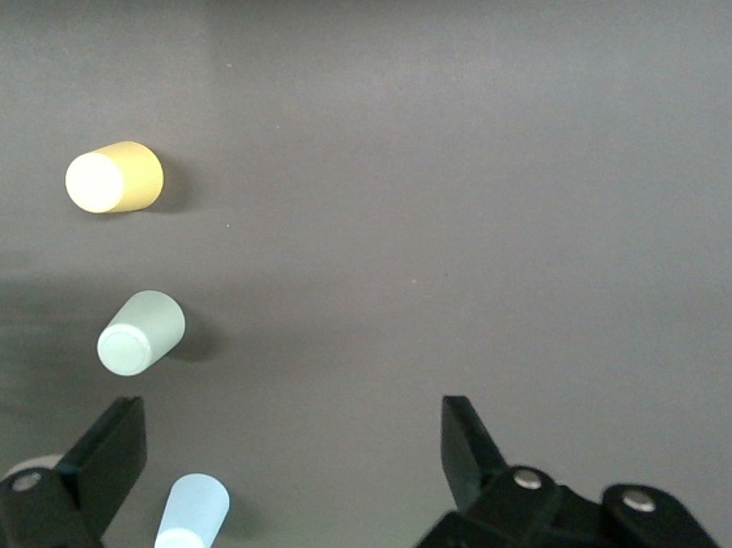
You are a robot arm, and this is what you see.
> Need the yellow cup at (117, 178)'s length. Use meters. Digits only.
0.100
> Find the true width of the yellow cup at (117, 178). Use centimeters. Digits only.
6.6
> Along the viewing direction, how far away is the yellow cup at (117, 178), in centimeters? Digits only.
47.6
